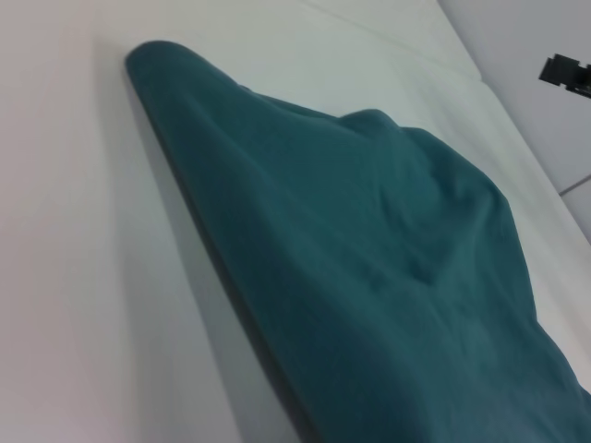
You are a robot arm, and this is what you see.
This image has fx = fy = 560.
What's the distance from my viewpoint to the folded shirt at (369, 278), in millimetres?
Approx. 296 mm
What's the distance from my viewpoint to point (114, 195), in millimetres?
Approx. 223 mm
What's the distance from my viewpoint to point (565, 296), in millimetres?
Approx. 560 mm
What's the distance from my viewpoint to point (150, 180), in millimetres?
Approx. 241 mm
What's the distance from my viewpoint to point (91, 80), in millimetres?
Approx. 249 mm
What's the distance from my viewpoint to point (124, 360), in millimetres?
Approx. 190 mm
